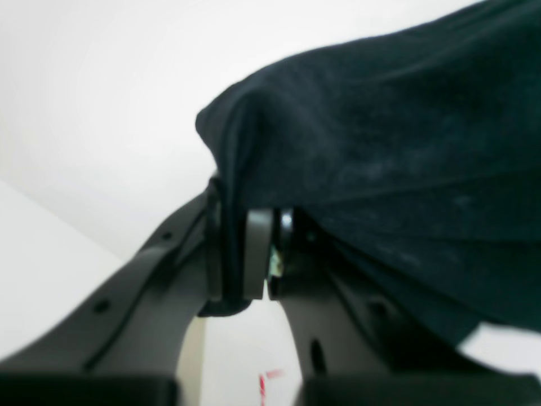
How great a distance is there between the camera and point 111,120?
0.509 m

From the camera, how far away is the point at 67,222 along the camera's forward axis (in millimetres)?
632

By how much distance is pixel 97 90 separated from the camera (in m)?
0.477

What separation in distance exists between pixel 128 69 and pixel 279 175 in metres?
0.477

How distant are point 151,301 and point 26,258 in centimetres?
64.3

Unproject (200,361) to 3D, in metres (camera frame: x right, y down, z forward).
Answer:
(-0.155, 0.350, 0.657)

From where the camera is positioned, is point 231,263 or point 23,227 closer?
point 231,263

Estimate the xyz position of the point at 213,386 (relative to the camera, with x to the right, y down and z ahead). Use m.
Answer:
(-0.115, 0.366, 0.596)

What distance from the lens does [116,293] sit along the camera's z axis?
6.3 cm

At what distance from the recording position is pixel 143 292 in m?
0.064

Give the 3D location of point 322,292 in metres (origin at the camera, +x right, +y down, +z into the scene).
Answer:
(0.013, 0.022, 0.077)

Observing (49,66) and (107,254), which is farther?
(107,254)

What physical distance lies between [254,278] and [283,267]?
1.0 centimetres

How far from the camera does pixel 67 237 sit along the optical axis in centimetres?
61.6

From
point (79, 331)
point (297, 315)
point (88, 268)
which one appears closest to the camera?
point (79, 331)

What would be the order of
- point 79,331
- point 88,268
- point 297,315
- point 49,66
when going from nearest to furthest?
1. point 79,331
2. point 297,315
3. point 49,66
4. point 88,268

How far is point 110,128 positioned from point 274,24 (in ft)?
1.054

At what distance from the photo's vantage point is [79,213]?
0.621 meters

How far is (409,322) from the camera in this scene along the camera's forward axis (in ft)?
0.207

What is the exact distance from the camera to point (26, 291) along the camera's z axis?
514 mm

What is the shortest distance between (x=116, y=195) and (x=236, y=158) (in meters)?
0.589

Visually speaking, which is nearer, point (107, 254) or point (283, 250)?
point (283, 250)

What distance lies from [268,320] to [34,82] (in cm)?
59.7
